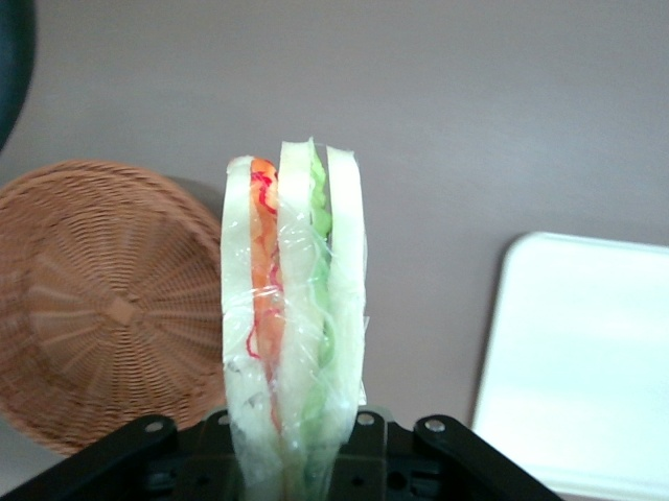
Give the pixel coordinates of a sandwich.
(x=295, y=325)
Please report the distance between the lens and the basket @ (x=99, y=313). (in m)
around 0.412 meters
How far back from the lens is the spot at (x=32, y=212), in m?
around 0.377 meters
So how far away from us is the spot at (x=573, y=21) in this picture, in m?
around 0.362 meters
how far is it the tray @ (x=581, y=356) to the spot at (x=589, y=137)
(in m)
around 0.215 meters
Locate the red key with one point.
I can't spot any red key.
